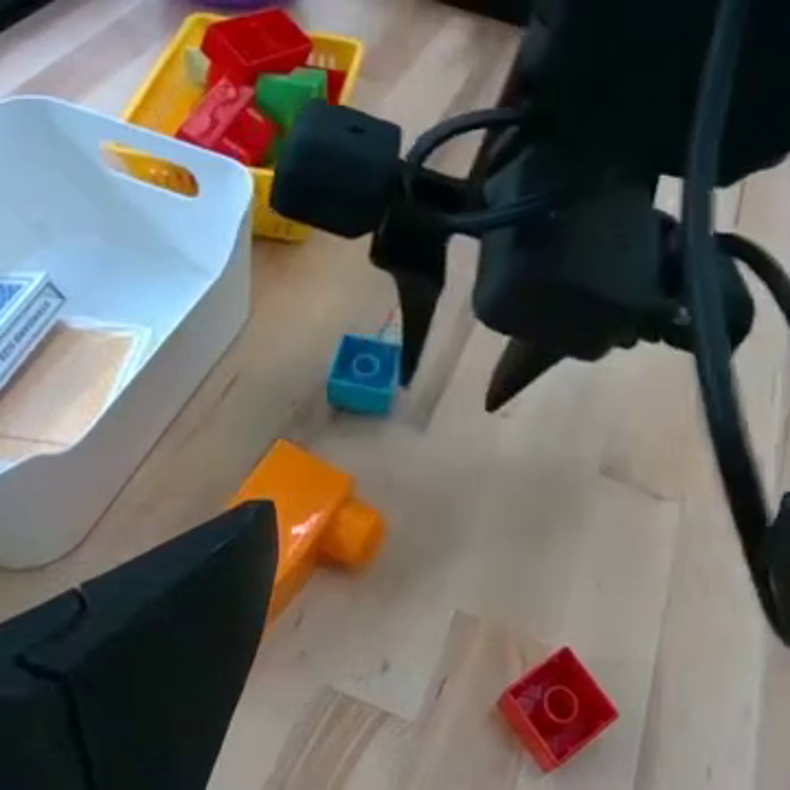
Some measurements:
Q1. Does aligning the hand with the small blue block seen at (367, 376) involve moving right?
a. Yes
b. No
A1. b

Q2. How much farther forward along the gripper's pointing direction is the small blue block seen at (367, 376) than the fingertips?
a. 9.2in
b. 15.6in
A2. a

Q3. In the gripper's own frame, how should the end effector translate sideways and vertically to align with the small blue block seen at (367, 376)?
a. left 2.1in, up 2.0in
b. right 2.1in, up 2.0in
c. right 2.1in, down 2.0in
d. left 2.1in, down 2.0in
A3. d

